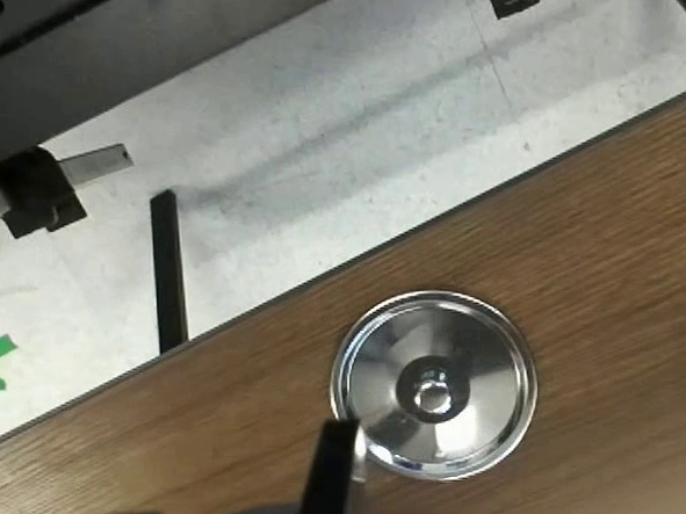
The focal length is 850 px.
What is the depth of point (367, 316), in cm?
39.4
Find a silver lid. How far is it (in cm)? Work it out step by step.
Pixel: (435, 374)
Endpoints: (373, 309), (500, 460)
Size in the image = sqrt((500 - 373)^2 + (460 - 309)^2) = 197 px
Actual size: about 9.7 cm
Distance from the camera = focal length * actual size / size in the image = 850 * 9.7 / 197 = 41.9 cm
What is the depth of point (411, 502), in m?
0.43
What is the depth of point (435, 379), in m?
0.41
